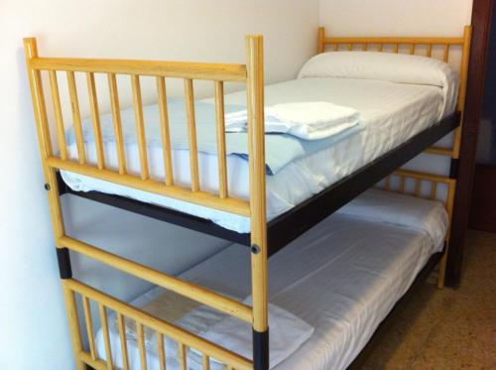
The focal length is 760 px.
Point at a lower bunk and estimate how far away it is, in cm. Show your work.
Location: (300, 291)
Opposite edges: (100, 362), (445, 231)
Size in pixels = √((445 - 100)² + (362 - 231)²) = 369 px
Physical size ≈ 194.6 cm
Distance = focal length × physical size / size in pixels = 760 × 194.6 / 369 = 400.8 cm
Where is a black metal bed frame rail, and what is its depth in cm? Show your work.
Location: (302, 210)
Opposite edges: (61, 192), (459, 121)
Size in pixels = √((459 - 61)² + (192 - 121)²) = 404 px
Physical size ≈ 169.3 cm
Distance = focal length × physical size / size in pixels = 760 × 169.3 / 404 = 318.5 cm
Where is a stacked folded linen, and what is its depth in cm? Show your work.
Location: (300, 119)
Opposite edges: (225, 121), (359, 118)
Size in pixels = √((359 - 225)² + (121 - 118)²) = 134 px
Physical size ≈ 56.3 cm
Distance = focal length × physical size / size in pixels = 760 × 56.3 / 134 = 319.3 cm
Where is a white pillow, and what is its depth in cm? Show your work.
Location: (387, 69)
Opposite edges: (310, 60), (458, 81)
Size in pixels = √((458 - 310)² + (81 - 60)²) = 149 px
Physical size ≈ 92.5 cm
Distance = focal length × physical size / size in pixels = 760 × 92.5 / 149 = 471.8 cm
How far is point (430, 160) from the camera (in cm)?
520.7
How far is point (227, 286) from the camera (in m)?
4.141
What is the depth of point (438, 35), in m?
4.899
